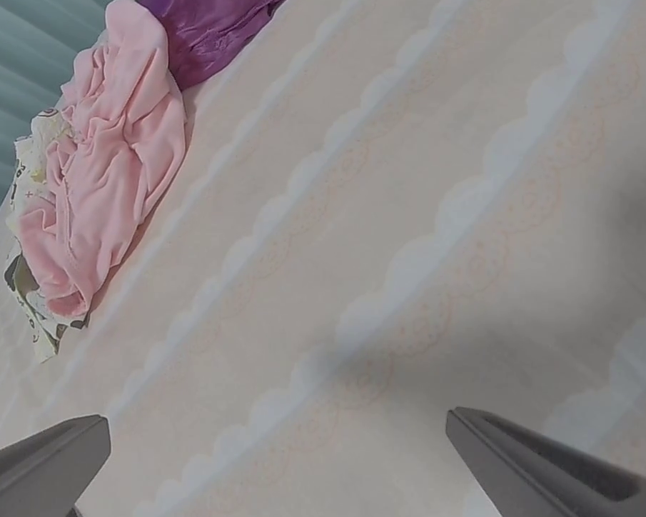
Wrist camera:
Along the camera's viewing axis, the point at (347, 231) is 16.2 cm out.
Between the point at (410, 183) and the point at (442, 426), the one closer to the camera is the point at (442, 426).
The depth at the point at (11, 121) is 110.5 cm.
